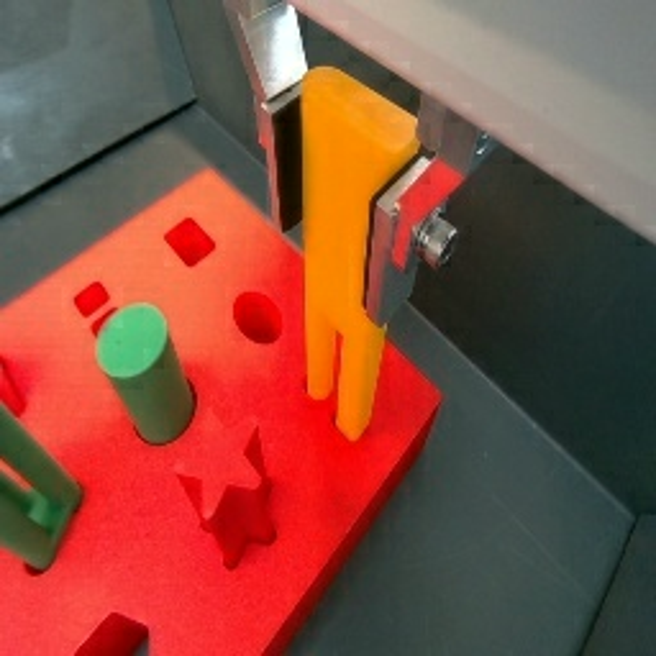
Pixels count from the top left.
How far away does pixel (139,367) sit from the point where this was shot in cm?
about 17.8 cm

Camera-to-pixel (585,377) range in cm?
about 24.7 cm

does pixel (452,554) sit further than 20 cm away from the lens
yes

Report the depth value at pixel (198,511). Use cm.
about 17.3 cm

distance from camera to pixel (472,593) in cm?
about 22.9 cm

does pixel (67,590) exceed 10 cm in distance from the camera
yes

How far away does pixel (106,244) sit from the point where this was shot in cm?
about 28.5 cm

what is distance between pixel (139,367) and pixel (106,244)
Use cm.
about 14.1 cm

